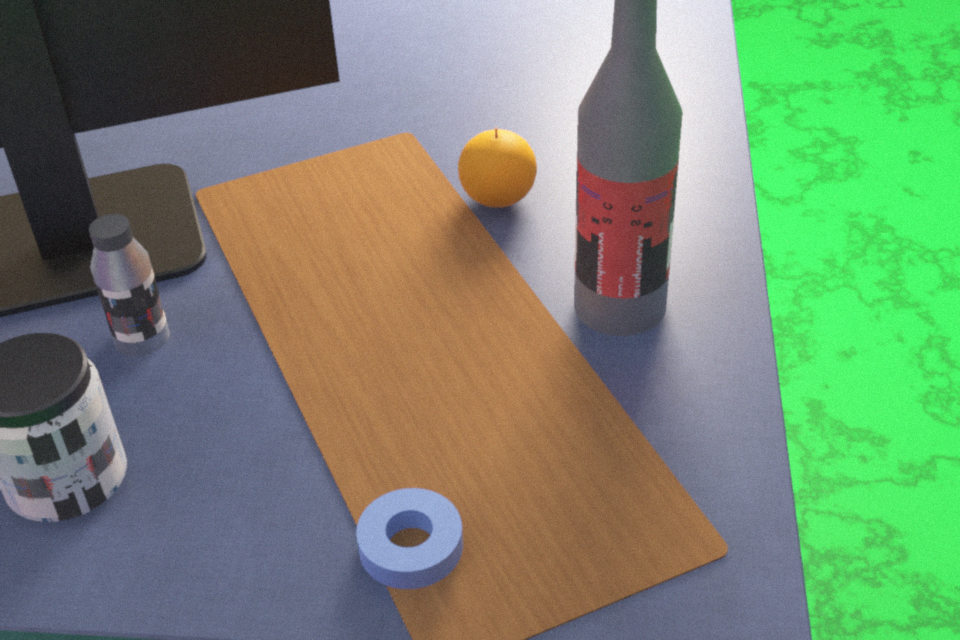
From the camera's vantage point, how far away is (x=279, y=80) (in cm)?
107.2

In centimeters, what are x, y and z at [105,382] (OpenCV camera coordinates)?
(-29.5, 4.9, 97.9)

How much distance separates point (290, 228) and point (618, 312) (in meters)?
0.319

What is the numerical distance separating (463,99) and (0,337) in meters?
0.511

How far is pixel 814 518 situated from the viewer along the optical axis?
1669 millimetres

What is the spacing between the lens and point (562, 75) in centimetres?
129.9

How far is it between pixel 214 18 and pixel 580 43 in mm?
466

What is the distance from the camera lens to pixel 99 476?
2.838ft

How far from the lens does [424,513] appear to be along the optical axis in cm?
84.2

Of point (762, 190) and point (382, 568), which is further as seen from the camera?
point (762, 190)

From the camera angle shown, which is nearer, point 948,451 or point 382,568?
point 382,568

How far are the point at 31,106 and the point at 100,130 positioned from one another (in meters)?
0.266

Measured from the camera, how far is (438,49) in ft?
4.424

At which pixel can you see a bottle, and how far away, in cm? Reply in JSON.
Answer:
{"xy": [127, 287], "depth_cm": 95.4}

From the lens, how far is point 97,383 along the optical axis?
0.847 metres

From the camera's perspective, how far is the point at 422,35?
1373mm

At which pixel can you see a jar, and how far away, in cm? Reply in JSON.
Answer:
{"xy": [55, 430], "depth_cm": 81.7}

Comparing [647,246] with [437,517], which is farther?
[647,246]

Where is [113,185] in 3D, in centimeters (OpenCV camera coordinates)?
(-34.2, -12.6, 116.2)
